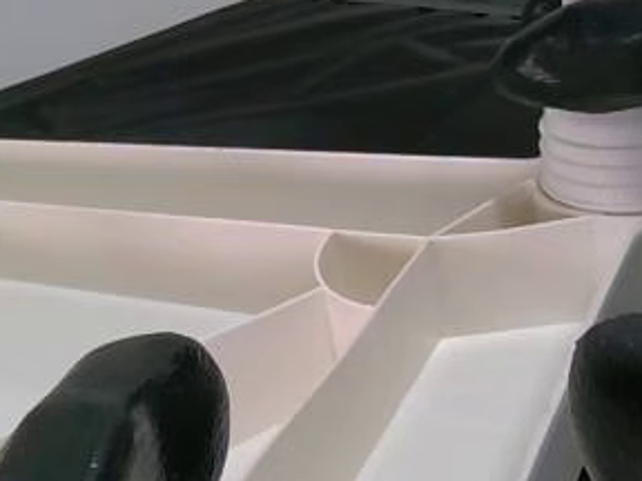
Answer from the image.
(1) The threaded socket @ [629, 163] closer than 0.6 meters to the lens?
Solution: Yep
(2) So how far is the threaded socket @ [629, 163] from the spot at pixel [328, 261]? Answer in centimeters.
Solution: 9 centimeters
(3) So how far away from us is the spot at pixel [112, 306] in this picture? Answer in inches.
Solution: 13 inches
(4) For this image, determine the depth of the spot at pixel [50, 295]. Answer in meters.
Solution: 0.35 meters
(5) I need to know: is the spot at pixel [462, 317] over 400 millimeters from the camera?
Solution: Nope
